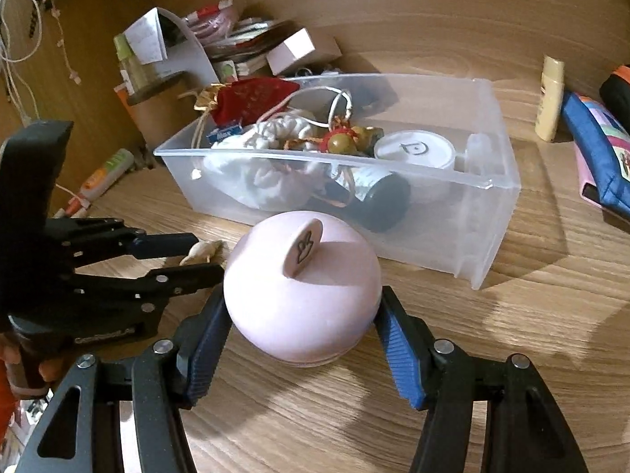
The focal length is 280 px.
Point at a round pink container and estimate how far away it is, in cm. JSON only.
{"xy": [303, 286], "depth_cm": 8.6}
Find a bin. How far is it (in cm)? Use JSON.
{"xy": [481, 212], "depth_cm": 10.7}
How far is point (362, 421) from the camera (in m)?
0.105
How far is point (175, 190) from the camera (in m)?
0.304
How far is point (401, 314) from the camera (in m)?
0.092
